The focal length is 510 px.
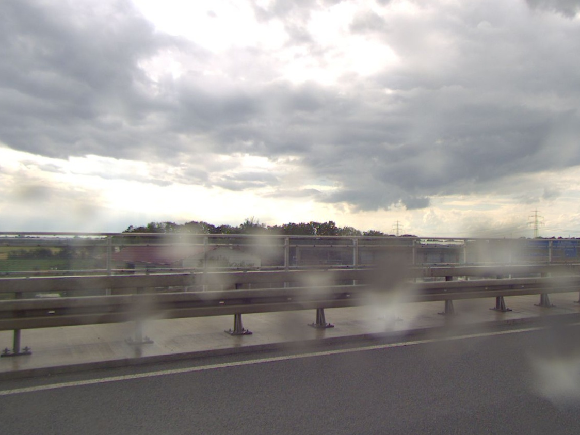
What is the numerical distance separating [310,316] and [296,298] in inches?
35.6

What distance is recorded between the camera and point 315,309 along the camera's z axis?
25.1ft

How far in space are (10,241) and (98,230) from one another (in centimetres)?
137

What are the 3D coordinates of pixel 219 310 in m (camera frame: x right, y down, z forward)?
(-0.91, 1.17, 6.66)

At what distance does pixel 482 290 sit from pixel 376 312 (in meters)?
2.05

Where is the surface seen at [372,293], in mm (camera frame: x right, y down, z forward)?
(1293, 1134, 7840)

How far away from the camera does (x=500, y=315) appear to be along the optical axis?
27.8 ft

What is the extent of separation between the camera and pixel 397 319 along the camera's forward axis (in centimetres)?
789

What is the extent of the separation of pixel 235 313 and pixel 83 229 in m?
3.74

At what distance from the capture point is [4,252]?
861cm

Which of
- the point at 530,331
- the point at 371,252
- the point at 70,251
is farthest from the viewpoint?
the point at 371,252

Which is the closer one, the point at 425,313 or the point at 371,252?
the point at 425,313

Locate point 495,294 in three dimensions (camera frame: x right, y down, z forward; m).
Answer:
(3.96, 1.41, 9.55)

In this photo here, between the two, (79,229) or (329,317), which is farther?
(79,229)

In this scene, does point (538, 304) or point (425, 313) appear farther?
point (538, 304)

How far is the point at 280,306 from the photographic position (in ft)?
23.3

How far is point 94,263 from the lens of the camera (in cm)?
917

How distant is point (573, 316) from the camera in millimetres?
8841

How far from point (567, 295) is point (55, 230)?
10659 mm

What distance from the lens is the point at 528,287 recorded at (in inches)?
371

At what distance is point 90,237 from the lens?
9323 millimetres

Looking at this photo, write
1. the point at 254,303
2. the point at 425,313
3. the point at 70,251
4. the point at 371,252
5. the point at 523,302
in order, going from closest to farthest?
the point at 254,303 < the point at 425,313 < the point at 70,251 < the point at 523,302 < the point at 371,252

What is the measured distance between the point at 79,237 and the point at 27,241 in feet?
2.66
